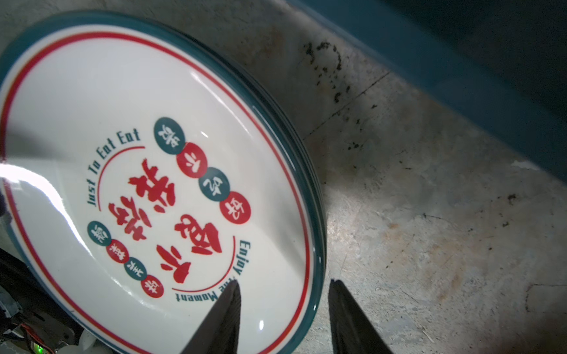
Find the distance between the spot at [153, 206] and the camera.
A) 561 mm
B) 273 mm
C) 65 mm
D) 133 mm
D
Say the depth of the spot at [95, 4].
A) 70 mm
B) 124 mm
B
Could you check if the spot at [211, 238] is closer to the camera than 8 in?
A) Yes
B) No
A
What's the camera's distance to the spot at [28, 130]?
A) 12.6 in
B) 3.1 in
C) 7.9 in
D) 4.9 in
D
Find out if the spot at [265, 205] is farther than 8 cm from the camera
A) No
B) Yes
B
